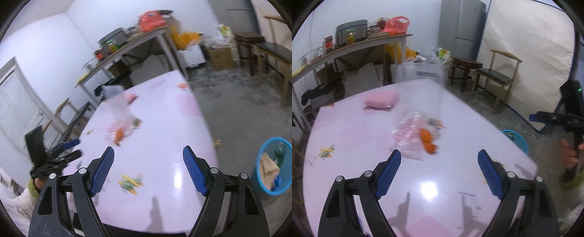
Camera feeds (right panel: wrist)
**To grasp the orange scrap near column 428, row 143, what opening width is needed?**
0.024 meters

**The orange scrap near column 428, row 143 is how far from the camera?**
0.225 meters

**What's the distance between the orange scrap near column 428, row 143 and the tabletop near column 352, row 131?**
0.216 meters

